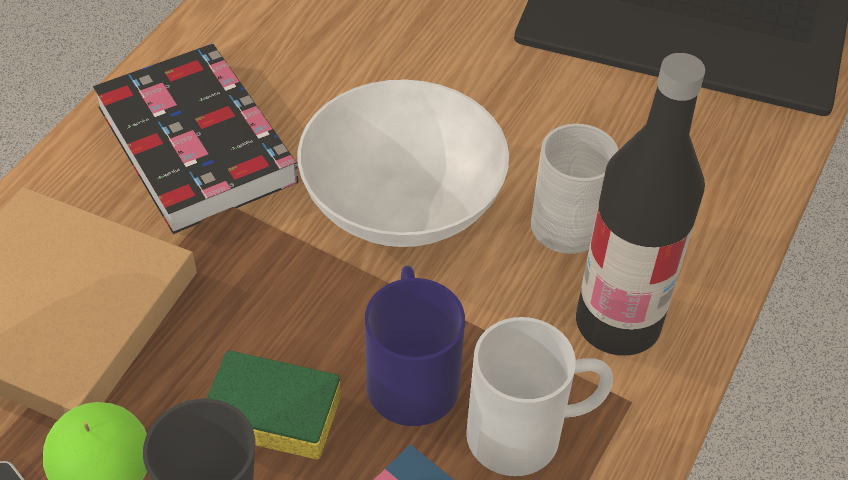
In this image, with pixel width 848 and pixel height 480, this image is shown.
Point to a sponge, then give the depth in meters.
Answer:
(280, 401), 0.969 meters

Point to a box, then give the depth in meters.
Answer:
[77, 300], 1.028 meters

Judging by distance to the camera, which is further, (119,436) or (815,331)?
(815,331)

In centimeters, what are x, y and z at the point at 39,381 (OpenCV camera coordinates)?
(-31.0, 11.4, 97.6)

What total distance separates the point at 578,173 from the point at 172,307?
38.8 cm

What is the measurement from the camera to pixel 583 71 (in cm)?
126.8

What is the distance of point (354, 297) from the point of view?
1075 millimetres

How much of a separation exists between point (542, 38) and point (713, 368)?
1.384ft

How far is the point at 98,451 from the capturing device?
0.895m

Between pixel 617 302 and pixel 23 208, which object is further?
pixel 23 208

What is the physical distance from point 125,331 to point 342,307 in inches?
7.37

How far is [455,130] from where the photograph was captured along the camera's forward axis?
1166 mm

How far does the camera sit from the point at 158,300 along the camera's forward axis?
40.68 inches

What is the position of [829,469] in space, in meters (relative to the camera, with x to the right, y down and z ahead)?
(0.644, 0.364, 1.924)

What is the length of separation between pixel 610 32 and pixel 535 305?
36.4 cm

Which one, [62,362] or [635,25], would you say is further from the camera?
[635,25]

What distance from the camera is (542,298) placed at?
1082 millimetres

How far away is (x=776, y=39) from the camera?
1288 millimetres

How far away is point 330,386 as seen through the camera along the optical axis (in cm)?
97.9
